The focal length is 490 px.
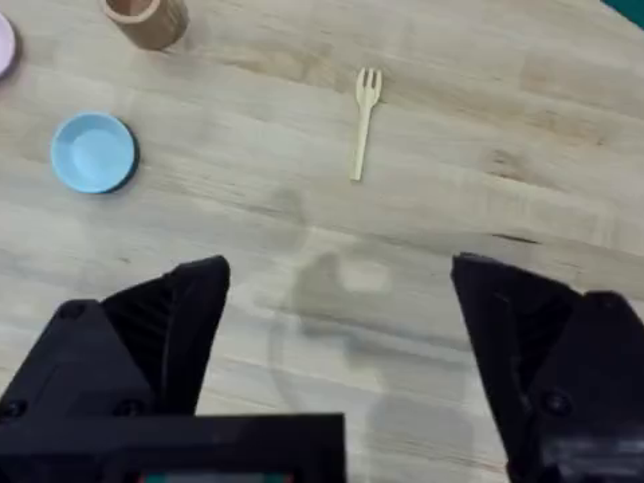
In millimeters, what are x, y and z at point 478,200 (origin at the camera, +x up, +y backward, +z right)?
(41, -489, 157)

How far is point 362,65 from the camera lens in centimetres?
49.1

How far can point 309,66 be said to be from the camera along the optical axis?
490mm

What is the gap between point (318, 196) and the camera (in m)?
0.489

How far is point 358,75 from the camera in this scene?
0.490 m

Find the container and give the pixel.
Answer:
[149,18]

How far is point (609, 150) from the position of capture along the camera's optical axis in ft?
1.607

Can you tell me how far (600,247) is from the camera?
1.604 feet

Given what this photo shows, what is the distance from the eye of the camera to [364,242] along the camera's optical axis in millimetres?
489

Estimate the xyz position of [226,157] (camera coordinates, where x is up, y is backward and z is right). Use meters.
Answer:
(0.083, -0.489, -0.095)

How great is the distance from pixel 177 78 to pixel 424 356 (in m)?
0.370

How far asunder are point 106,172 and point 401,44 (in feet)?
1.046

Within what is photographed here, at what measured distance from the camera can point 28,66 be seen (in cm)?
48.9

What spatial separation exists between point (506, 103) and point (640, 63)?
147 mm

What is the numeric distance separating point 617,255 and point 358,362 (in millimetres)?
284
